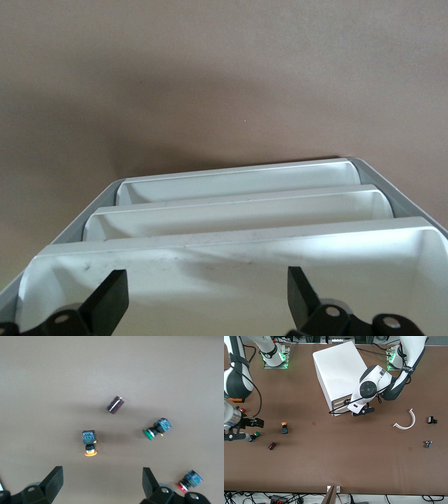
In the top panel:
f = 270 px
* **fingertip-to-top drawer located at (231, 245) lateral offset:** 1.3 centimeters right.
* **Up or down in image to aim the jaws at the top drawer located at (231, 245):** Up.
* **the top drawer located at (231, 245) camera distance:** 16.4 centimeters.
